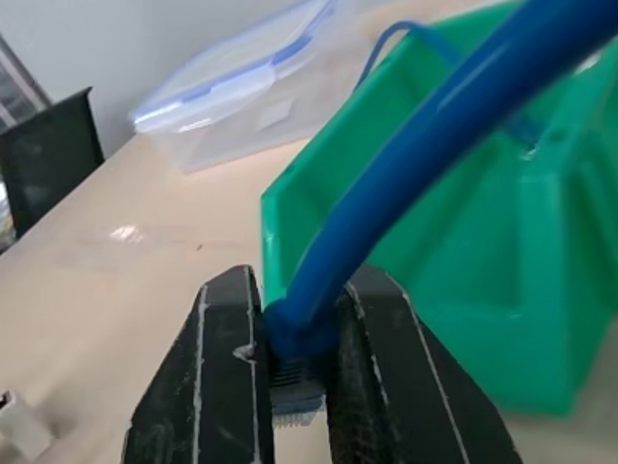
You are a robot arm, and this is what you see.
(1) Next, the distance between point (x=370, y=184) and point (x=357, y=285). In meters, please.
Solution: Best guess: 0.022 m.
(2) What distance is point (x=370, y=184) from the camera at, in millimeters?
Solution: About 62 mm from the camera.
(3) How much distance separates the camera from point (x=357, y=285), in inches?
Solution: That's 3.2 in.
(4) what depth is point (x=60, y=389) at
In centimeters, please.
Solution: I'd estimate 36.2 cm.
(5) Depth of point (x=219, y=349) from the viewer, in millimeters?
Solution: About 70 mm.
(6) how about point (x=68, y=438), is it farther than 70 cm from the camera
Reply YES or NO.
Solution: NO.
